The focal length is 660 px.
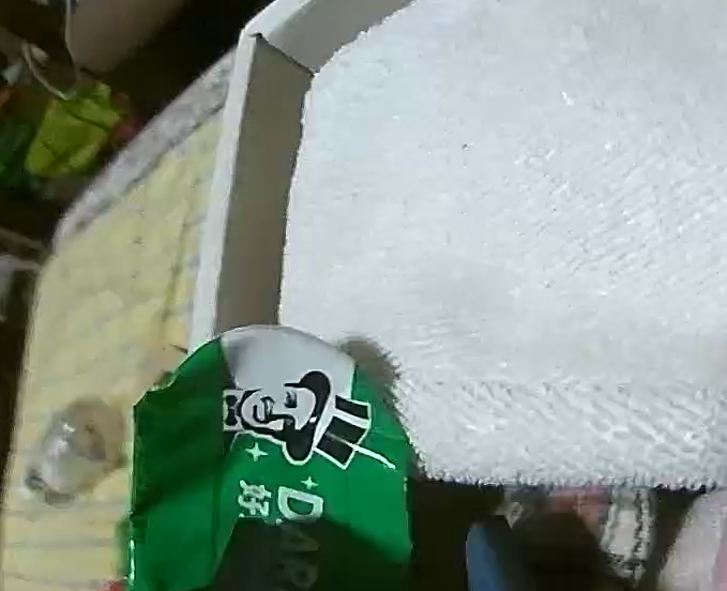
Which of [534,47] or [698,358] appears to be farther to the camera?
[534,47]

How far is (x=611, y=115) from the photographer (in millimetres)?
115

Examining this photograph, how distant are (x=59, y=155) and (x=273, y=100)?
133.0cm

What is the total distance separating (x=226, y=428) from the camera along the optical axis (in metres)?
0.13

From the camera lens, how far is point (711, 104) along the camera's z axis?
103 millimetres

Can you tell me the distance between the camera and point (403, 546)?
123mm

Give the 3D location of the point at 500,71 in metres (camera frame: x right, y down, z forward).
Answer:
(0.030, -0.050, 0.138)

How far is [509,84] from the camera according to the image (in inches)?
5.29

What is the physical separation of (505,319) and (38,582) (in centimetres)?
51.3

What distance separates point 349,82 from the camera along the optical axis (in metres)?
0.18

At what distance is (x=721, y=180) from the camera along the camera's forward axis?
0.10 m

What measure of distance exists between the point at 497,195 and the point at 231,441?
0.235 feet

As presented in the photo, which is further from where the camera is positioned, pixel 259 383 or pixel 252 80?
pixel 252 80

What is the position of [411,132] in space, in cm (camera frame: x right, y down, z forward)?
(1.1, -3.8, 15.1)

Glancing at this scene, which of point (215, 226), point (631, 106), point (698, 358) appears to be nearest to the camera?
point (698, 358)

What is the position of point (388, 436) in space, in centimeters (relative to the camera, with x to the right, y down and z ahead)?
(0.5, 2.7, 12.4)

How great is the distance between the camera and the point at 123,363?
44.3 centimetres

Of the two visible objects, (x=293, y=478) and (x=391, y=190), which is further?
(x=391, y=190)

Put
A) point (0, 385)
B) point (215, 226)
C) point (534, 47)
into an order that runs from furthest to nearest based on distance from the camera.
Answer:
point (0, 385) → point (215, 226) → point (534, 47)

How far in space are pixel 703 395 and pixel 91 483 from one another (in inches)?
17.01

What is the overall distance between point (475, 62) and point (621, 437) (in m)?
0.09

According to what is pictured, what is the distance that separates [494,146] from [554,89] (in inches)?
0.68

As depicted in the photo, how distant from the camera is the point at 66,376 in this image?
20.41 inches
